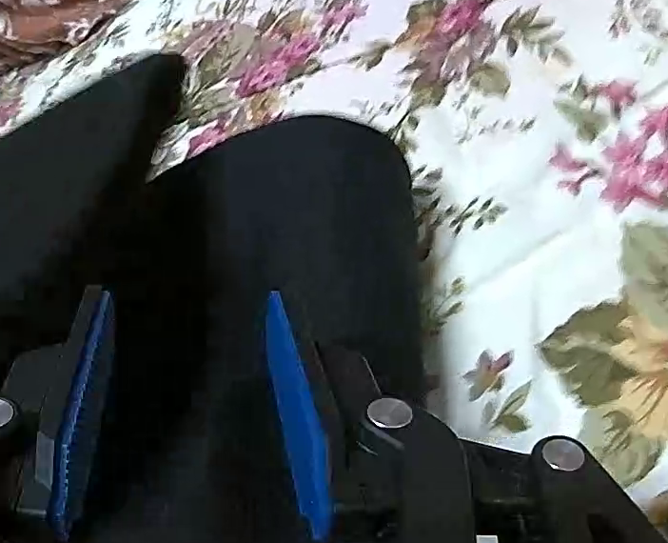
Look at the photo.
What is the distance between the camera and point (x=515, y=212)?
around 8.0 inches
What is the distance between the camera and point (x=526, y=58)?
around 9.4 inches
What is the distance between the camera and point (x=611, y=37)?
around 8.8 inches
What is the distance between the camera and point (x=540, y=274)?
around 7.3 inches
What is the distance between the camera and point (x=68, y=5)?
around 19.8 inches
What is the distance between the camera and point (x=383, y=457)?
around 3.2 inches
